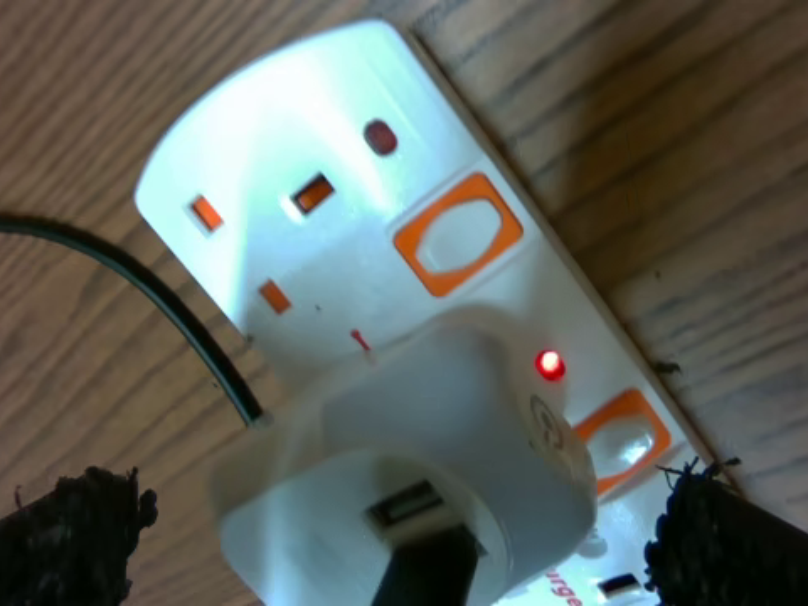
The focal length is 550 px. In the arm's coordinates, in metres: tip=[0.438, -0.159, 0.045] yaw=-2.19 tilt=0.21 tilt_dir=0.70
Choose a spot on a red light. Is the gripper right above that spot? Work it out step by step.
Red light: pixel (549, 361)
Spot straight below the gripper: (403, 501)
Gap right in the image ≈ 0.024 m
Gap up in the image ≈ 0.017 m
Image right, in the arm's axes = (cos(yaw), sin(yaw)) = (cos(-2.19), sin(-2.19)) = (-0.580, -0.814)
Image up, in the arm's axes = (-sin(yaw), cos(yaw)) = (0.814, -0.580)
Move = gap right × image right + gap up × image up = 0.024 × (-0.580, -0.814) + 0.017 × (0.814, -0.580) = (0.000, -0.029) m
New position = tip + move = (0.438, -0.159) + (0.000, -0.029) = (0.438, -0.188) m
Distance to move = √(0.000² + (-0.029)²) = 0.029 m
Lined up (within 0.02 m)? 0.029 ≥ 0.02, so no
